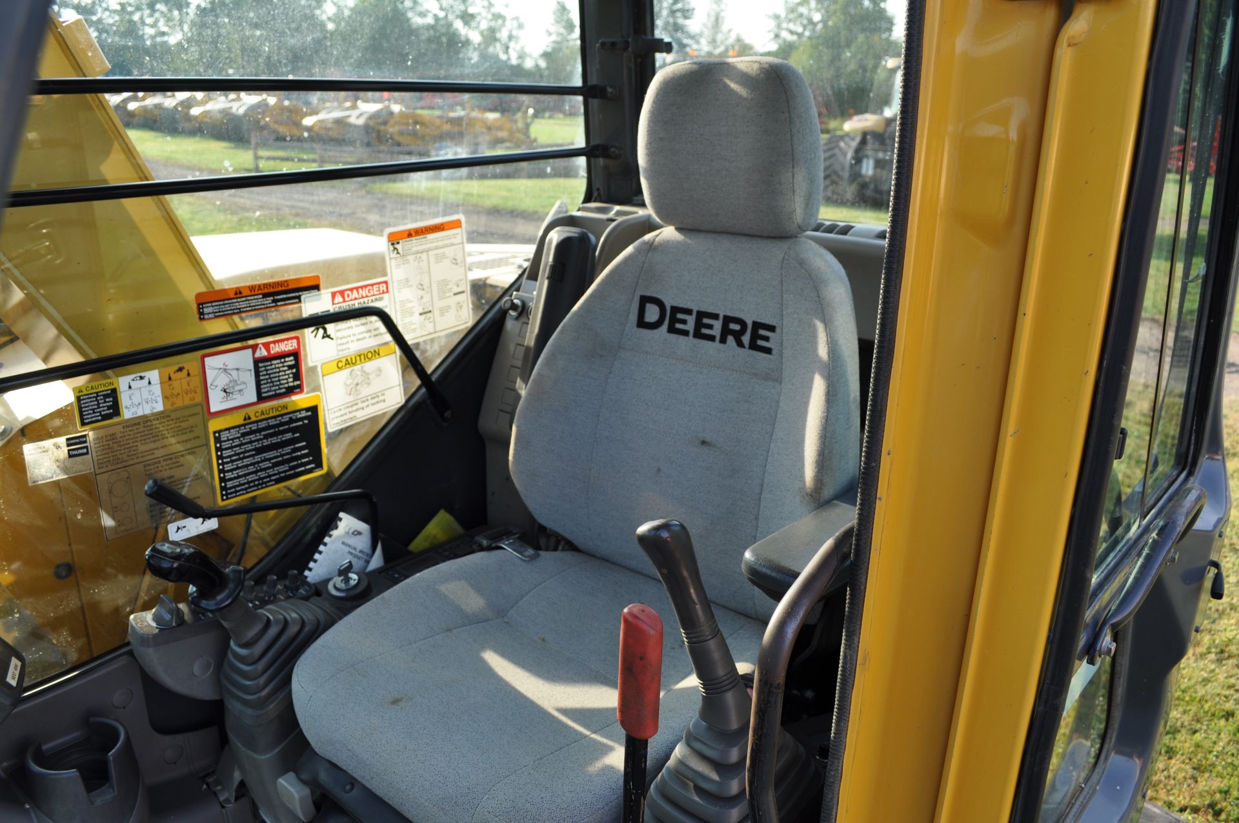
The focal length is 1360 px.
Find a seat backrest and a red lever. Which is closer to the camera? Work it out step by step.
Seat backrest: pixel (703, 340), depth ≈ 175.6 cm
Red lever: pixel (639, 670), depth ≈ 113.8 cm
Depths: 113.8 < 175.6
Answer: red lever
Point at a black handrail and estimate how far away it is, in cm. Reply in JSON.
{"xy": [285, 179], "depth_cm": 190.6}
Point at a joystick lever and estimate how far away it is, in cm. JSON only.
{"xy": [207, 585], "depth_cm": 169.0}
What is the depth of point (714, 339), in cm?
174.2
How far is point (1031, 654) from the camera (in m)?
1.06
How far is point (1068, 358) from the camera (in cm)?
101.4
